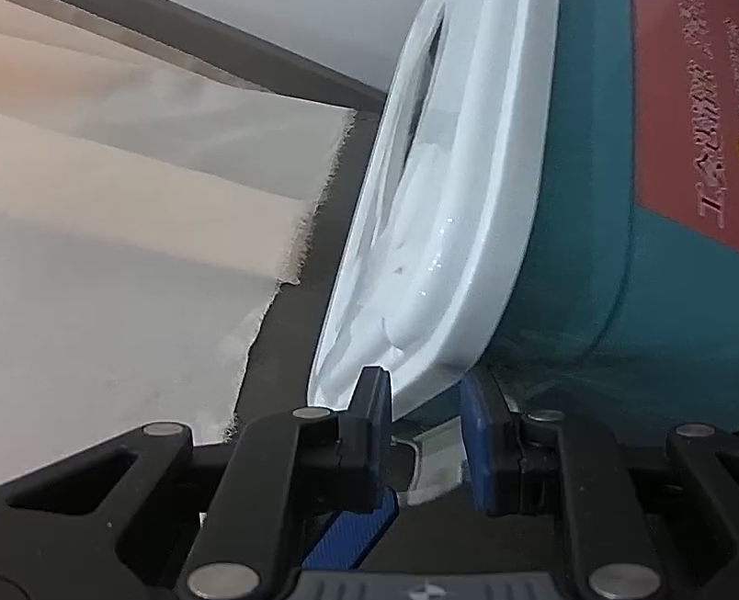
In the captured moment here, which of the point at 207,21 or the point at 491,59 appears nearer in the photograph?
the point at 491,59

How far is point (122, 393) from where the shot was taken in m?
0.335

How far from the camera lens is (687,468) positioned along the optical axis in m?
0.079

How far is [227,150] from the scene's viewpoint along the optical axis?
0.407 metres

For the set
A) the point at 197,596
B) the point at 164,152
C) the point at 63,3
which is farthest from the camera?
the point at 63,3

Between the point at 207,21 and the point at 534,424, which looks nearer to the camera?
the point at 534,424

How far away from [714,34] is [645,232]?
0.117m

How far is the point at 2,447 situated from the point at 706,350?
1.053 ft

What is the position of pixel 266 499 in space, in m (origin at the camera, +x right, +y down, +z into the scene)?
(-0.012, 0.023, 0.075)

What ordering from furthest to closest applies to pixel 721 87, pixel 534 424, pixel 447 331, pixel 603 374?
pixel 721 87
pixel 603 374
pixel 447 331
pixel 534 424

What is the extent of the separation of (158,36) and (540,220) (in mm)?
419

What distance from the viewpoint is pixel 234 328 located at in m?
0.362

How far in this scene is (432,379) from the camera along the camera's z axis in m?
0.181

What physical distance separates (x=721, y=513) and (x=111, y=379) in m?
0.322

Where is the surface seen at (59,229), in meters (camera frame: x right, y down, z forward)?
(-0.180, -0.037, 0.365)

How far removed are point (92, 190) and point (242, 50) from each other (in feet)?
0.658

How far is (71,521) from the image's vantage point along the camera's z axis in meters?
0.068

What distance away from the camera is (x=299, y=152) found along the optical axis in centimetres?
41.6

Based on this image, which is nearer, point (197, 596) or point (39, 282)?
point (197, 596)

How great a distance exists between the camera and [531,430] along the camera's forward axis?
10.1 centimetres

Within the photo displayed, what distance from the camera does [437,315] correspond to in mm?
172

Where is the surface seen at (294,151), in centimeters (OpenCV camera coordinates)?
(-4.7, -9.1, 41.5)

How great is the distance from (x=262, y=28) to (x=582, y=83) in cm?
37.1
